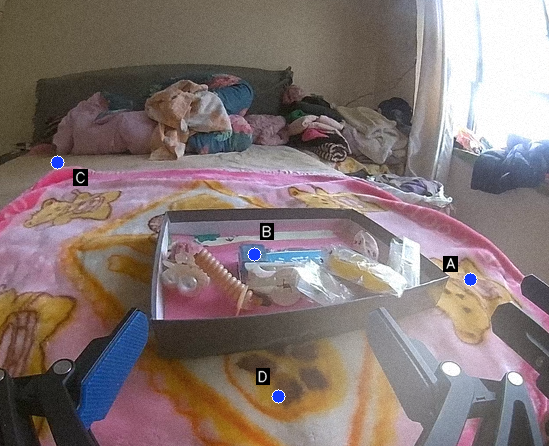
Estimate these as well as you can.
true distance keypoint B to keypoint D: 0.162 m
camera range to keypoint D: 0.160 m
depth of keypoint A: 0.341 m
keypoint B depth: 0.294 m
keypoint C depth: 0.997 m
